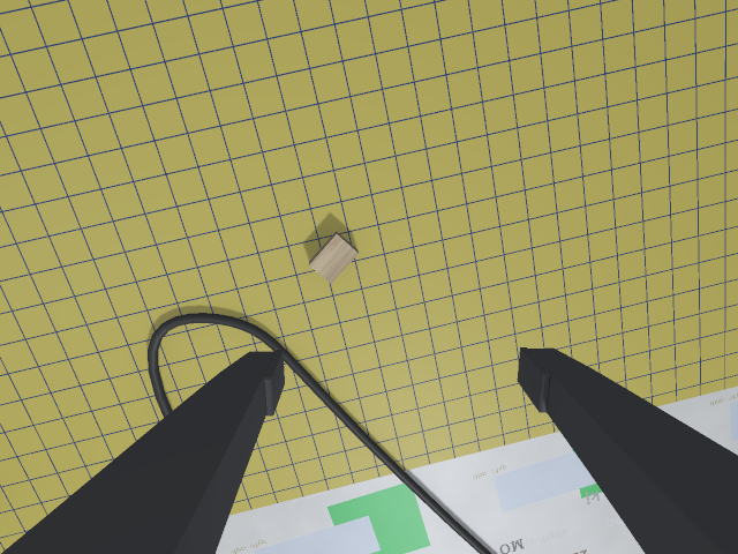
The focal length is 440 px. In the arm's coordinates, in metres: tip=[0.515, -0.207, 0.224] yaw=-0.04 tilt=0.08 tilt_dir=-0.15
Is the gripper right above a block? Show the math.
Block: at (333, 257)
Where the gripper would land: (358, 245)
Offset right in the picture ≈ -0.016 m
Offset up in the picture ≈ -0.006 m
Picture right, in the arm's axes = (cos(yaw), sin(yaw)) = (cos(-0.04), sin(-0.04)) = (0.999, -0.040)
Picture up, in the arm's axes = (-sin(yaw), cos(yaw)) = (0.040, 0.999)
Move = offset right × picture right + offset up × picture up = -0.016 × (0.999, -0.040) + (-0.006) × (0.040, 0.999) = (-0.016, -0.005) m
New position = tip + move = (0.515, -0.207) + (-0.016, -0.005) = (0.499, -0.212) m
Distance to move = √((-0.016)² + (-0.005)²) = 0.017 m
Lined up (within 0.02 m)? 0.017 < 0.02, so yes
